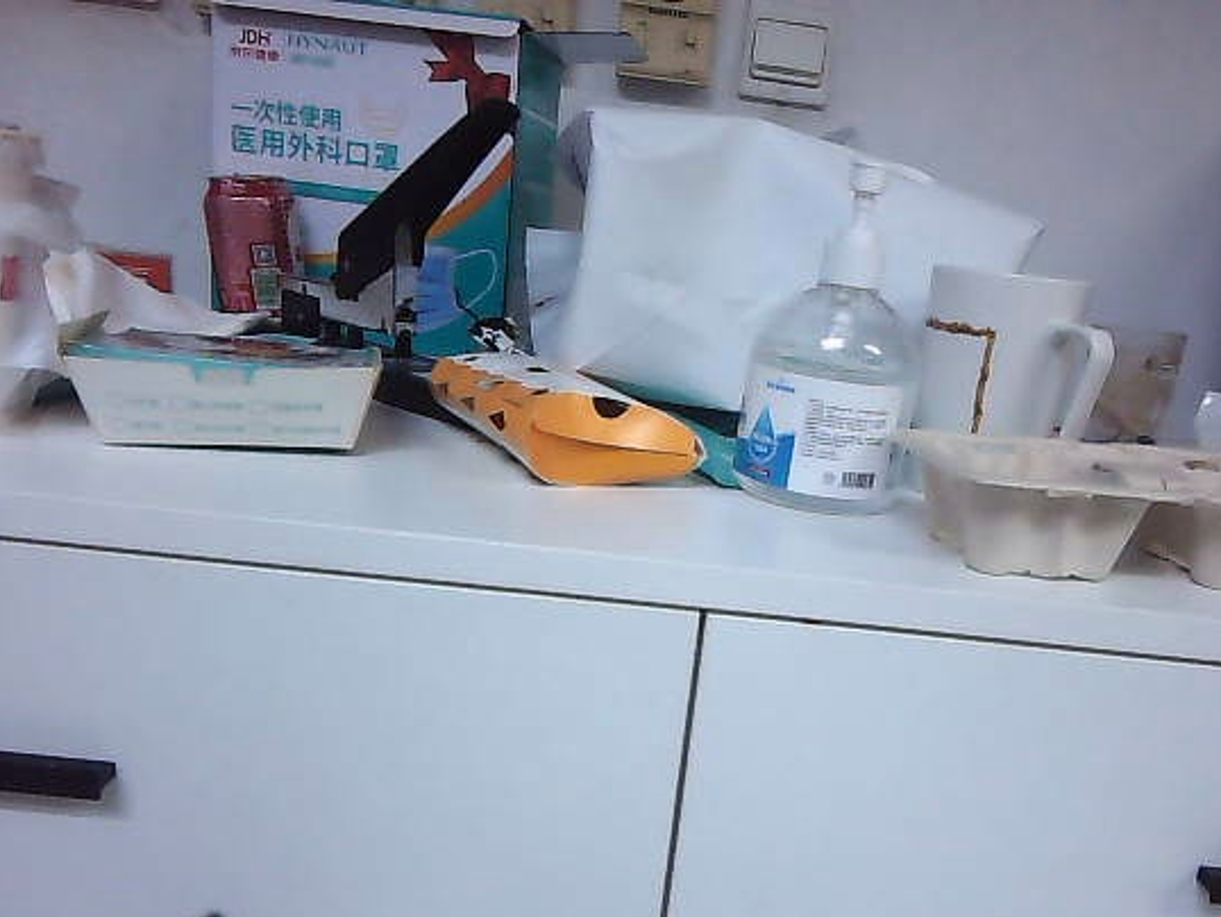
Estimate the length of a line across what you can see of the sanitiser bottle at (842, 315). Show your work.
Real span ≈ 16.5 cm
Endpoints: (808, 509), (869, 169)
Span in the image = √((869 − 808)² + (509 − 169)²) = 345 px
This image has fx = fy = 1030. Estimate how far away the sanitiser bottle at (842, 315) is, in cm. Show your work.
Distance from the camera = focal length × real span / span in the image = 1030 × 16.5 / 345 = 49.3 cm
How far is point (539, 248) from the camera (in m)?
0.826
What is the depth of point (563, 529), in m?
0.428
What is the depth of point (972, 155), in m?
1.005
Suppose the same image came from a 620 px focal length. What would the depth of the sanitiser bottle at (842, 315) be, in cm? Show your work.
Distance from the camera = focal length × real span / span in the image = 620 × 16.5 / 345 = 29.7 cm
